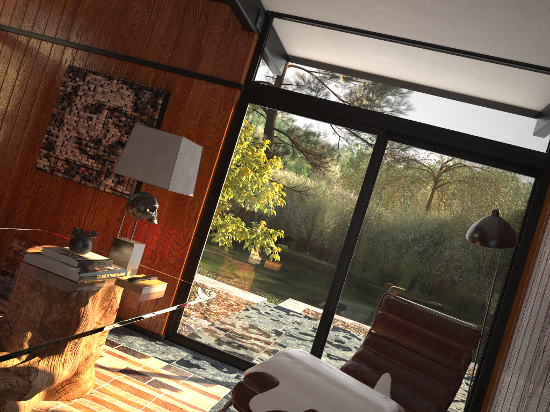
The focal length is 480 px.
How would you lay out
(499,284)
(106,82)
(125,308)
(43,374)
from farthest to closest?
1. (106,82)
2. (499,284)
3. (43,374)
4. (125,308)

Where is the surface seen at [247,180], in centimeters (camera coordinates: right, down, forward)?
(-20, -19, 351)

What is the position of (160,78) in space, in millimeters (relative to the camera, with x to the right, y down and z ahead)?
(-875, -982, 3651)

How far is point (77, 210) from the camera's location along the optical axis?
3.72 metres

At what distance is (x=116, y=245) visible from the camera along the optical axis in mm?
2450

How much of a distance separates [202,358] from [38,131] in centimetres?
224

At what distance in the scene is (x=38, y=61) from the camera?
12.8ft

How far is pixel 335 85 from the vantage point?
3.43 m

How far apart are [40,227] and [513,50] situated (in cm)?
365

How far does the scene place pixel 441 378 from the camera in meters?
2.46

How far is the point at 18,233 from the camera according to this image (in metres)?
2.52

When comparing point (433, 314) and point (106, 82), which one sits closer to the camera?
point (433, 314)

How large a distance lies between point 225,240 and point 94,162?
1.18 meters

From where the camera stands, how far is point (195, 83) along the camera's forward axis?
3.58 m

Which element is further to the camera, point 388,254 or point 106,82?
point 106,82

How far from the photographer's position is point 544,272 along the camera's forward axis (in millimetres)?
2635

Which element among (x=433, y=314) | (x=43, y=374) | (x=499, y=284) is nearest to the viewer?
(x=43, y=374)

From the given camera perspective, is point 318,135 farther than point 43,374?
Yes

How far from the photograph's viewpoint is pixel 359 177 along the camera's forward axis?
10.9 ft

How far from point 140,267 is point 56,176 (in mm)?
1654

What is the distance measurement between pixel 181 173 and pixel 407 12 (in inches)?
68.8

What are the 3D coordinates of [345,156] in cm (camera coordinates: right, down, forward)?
(50, -35, 337)

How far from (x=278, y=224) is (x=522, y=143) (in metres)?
1.71
